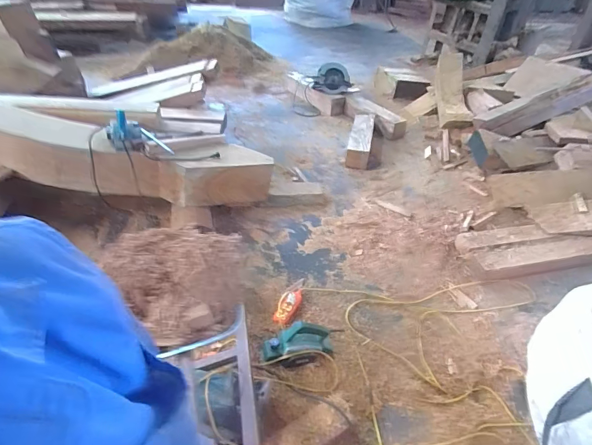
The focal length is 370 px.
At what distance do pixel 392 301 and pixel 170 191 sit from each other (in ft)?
3.873

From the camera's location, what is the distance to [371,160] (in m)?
2.555

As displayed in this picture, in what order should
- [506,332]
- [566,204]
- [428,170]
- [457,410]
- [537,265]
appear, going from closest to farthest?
1. [457,410]
2. [506,332]
3. [537,265]
4. [566,204]
5. [428,170]

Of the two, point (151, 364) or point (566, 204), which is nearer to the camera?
point (151, 364)

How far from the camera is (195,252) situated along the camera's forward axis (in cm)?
97.9

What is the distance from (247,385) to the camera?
1170mm

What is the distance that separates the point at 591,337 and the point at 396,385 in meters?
0.628

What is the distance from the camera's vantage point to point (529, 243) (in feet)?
6.004

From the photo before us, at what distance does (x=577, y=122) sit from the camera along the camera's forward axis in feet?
7.469

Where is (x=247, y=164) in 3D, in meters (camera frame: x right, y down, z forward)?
(-0.246, -0.297, 1.873)

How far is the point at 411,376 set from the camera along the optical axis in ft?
4.377

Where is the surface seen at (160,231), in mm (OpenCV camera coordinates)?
(-395, 26, 1072)

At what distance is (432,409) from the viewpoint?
125.7 cm

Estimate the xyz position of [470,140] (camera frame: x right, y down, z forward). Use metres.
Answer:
(1.190, -0.558, 2.508)

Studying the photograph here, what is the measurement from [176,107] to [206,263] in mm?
1664

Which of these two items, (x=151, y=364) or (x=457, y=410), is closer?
(x=151, y=364)

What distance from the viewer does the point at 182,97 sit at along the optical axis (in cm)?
235.8

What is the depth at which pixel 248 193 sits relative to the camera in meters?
1.962

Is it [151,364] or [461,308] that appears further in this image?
[461,308]

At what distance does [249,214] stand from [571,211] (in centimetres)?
172.2

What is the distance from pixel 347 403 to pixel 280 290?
0.574 meters

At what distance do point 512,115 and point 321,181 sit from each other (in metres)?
1.398

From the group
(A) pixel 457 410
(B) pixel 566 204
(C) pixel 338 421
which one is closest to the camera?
(C) pixel 338 421
